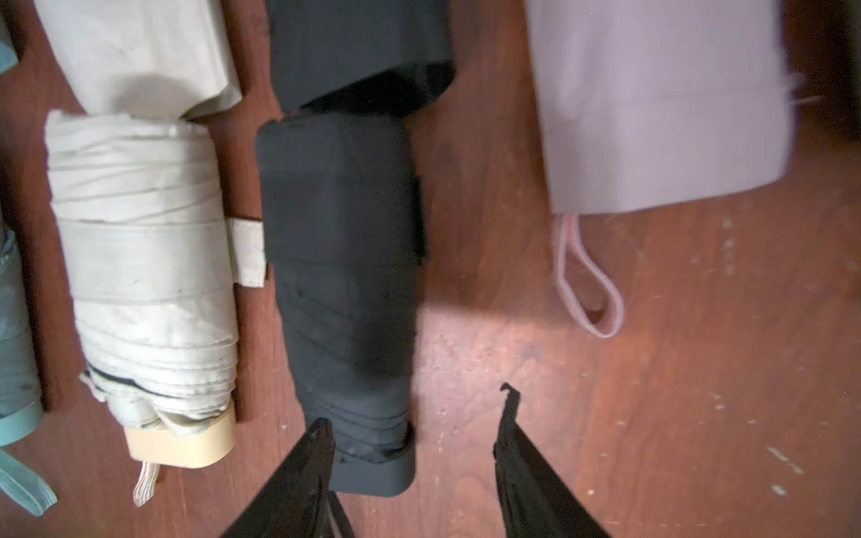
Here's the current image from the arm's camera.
Break down the path from the hand to the black umbrella seen at 340,260 into its three gripper-frame parts. Measure in cm.
left by 3.0; up by 4.1; forward by 3.5
Break down the path from the hand to the black sleeve seen at 359,42 into its three gripper-frame parts. Measure in cm.
left by 2.0; up by 10.4; forward by 4.8
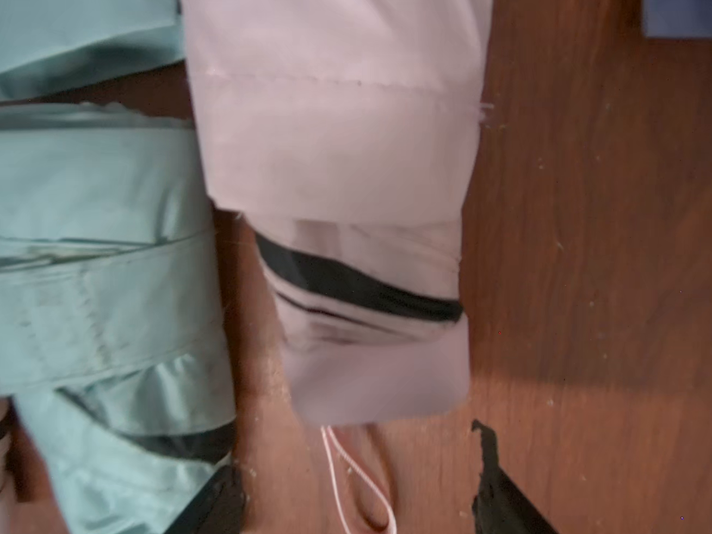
Break down the path from the hand to the pink umbrella seen at 365,297 into its three gripper-frame parts. Measure in cm.
left by 0.1; up by 4.7; forward by 1.1
Break down the path from the hand to the pink sleeve seen at 337,72 into its three gripper-frame parts. Measure in cm.
left by 0.6; up by 9.0; forward by 1.5
